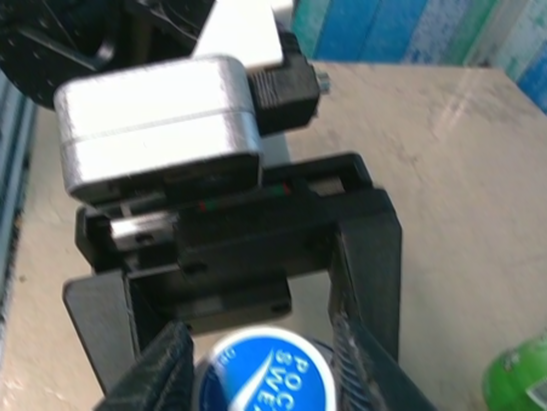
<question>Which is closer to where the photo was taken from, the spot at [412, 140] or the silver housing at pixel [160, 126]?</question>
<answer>The silver housing at pixel [160, 126].</answer>
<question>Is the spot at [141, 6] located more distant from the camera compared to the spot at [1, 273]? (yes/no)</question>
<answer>No.</answer>
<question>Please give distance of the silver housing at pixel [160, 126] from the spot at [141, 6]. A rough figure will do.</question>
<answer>10 centimeters.</answer>
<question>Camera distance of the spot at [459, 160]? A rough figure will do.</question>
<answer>60 centimeters.</answer>
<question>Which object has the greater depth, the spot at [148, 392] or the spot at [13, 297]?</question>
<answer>The spot at [13, 297].</answer>
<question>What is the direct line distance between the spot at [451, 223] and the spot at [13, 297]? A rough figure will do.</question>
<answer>43 centimeters.</answer>
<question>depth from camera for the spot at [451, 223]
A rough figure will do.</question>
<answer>52 centimeters.</answer>
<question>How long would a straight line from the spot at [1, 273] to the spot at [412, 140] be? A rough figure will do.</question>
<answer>48 centimeters.</answer>
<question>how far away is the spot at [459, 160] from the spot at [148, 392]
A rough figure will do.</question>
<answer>60 centimeters.</answer>
